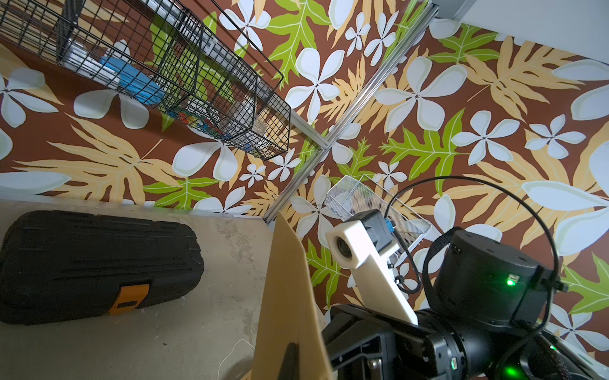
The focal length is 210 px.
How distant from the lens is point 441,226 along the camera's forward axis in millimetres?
583

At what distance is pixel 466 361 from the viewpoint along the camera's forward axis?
166 millimetres

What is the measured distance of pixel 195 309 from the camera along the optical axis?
0.399 m

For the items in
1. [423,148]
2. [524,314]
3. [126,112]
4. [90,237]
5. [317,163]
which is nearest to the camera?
[524,314]

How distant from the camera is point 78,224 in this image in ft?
1.000

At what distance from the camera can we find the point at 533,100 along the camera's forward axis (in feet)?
1.730

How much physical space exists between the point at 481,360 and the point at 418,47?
816 mm

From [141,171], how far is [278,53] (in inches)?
15.43

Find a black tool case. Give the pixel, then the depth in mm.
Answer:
(92, 263), 283 mm

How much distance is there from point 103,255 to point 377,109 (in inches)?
30.74

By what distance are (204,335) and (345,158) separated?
62.2 centimetres

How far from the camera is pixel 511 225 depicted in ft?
1.669

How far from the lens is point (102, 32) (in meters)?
0.304

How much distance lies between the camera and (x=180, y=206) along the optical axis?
0.594 m

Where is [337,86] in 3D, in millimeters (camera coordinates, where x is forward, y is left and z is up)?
(666, -107, 295)

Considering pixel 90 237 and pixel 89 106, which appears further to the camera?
pixel 89 106

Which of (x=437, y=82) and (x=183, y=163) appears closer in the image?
(x=183, y=163)

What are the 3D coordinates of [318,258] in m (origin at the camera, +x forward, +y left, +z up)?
(0.766, -0.055, -0.238)
